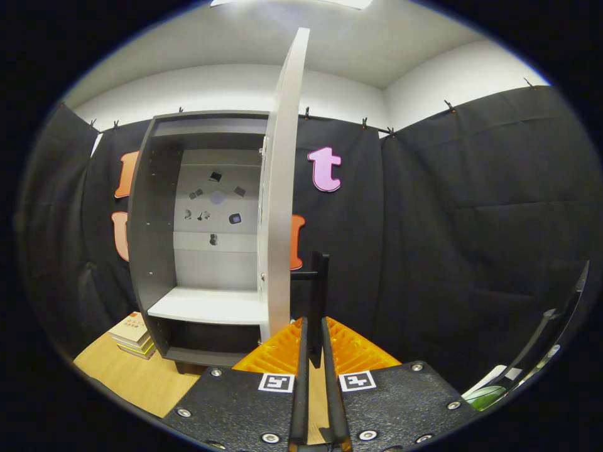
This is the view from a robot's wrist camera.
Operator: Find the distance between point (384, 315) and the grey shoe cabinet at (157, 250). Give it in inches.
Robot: 48.0 inches
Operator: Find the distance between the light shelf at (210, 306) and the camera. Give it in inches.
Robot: 21.3 inches
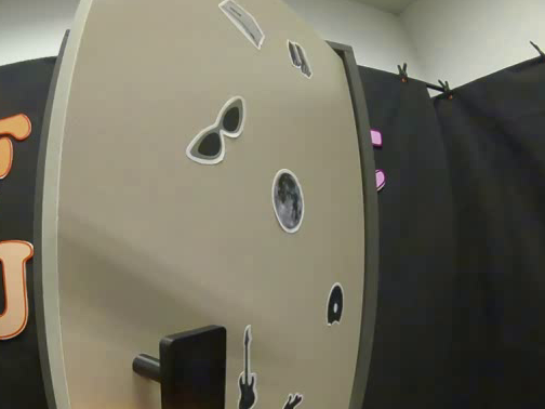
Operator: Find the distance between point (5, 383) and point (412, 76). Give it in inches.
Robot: 72.9 inches
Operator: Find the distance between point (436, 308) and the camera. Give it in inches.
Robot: 39.6 inches
